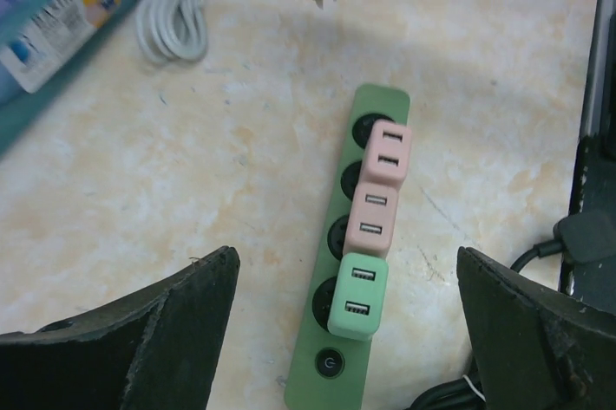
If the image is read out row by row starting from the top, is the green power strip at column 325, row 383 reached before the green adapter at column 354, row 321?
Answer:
no
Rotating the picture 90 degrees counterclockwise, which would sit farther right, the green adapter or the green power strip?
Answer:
the green power strip
